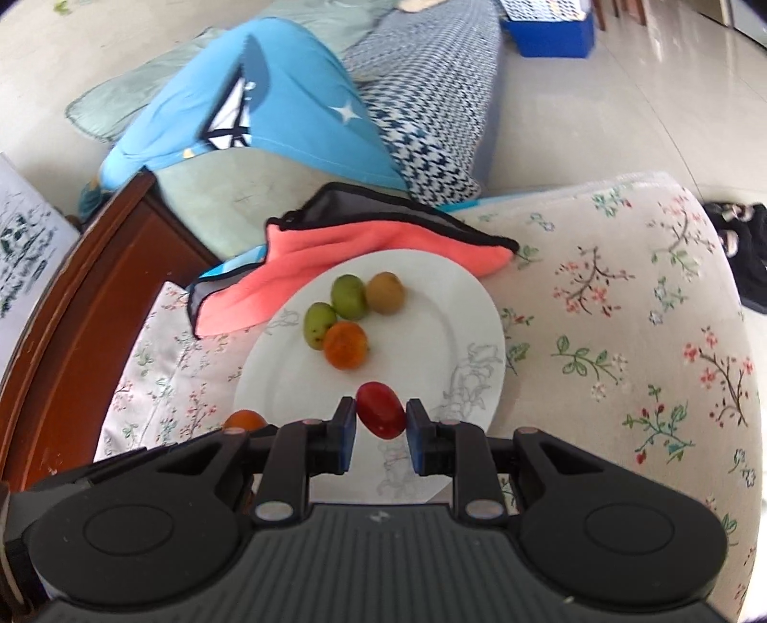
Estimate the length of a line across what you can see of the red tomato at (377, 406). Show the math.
Physical size: about 2.6 cm
Edge pixels: (366, 383), (393, 438)
Size in the image = sqrt((393 - 366)^2 + (438 - 383)^2) = 61 px
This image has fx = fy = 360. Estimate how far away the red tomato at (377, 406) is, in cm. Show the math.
Depth = focal length * physical size / size in the image = 360 * 2.6 / 61 = 15.3 cm
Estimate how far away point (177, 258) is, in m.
0.44
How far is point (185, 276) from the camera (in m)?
0.45
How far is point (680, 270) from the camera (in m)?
0.17
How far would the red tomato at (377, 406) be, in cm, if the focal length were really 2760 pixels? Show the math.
Depth = focal length * physical size / size in the image = 2760 * 2.6 / 61 = 117.6 cm
